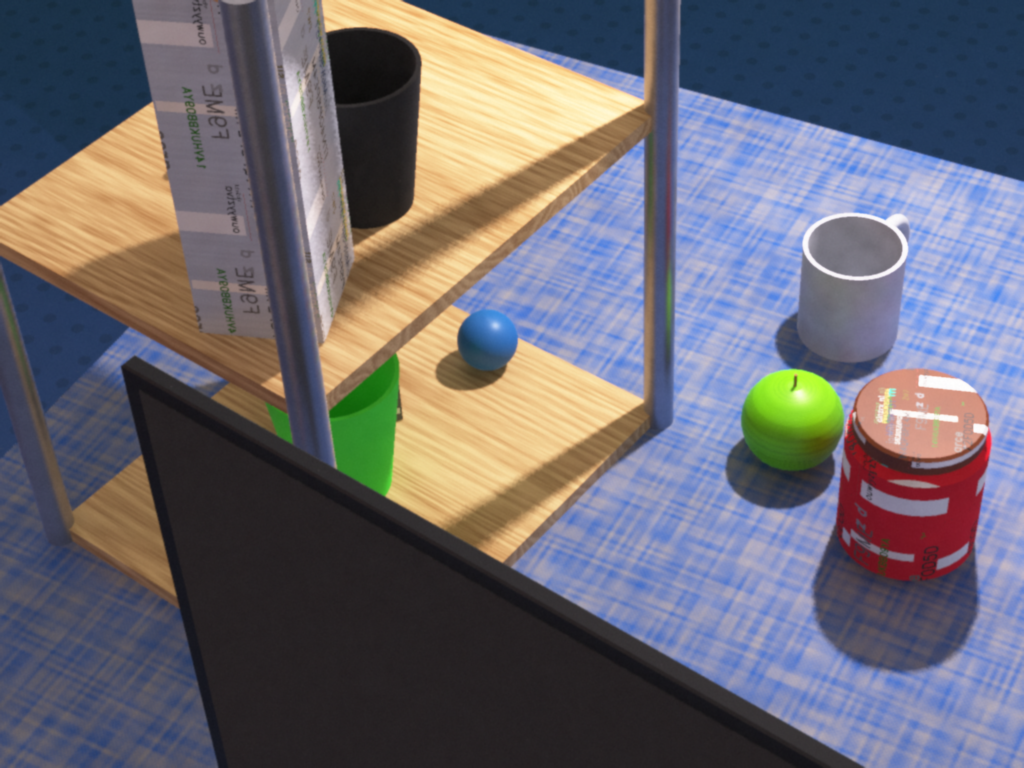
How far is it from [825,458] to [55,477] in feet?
1.65

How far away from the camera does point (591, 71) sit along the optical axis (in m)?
1.70

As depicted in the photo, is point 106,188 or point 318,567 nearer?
point 318,567

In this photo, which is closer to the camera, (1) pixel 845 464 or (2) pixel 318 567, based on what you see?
(2) pixel 318 567

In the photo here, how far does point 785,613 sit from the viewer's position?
127.1 cm

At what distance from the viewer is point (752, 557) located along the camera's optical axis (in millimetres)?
1306

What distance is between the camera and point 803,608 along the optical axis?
1273mm

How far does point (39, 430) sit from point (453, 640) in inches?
22.51

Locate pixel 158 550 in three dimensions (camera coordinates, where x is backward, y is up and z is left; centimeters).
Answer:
(-131.7, -10.8, 23.0)

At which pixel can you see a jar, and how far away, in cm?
(913, 474), 121.7 cm

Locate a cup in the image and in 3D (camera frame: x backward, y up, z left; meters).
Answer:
[378,123], at (-1.087, 0.140, 0.072)

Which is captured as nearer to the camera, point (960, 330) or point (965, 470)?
point (965, 470)

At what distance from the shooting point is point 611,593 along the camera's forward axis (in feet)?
4.23

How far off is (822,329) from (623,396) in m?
0.15

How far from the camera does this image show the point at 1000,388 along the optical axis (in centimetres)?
140.7

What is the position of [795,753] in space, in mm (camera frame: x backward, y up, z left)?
(-667, -122, -93)

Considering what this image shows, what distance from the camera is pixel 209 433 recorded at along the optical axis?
79.9 cm

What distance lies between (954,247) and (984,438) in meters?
0.33

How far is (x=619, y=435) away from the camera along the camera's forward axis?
137.4cm
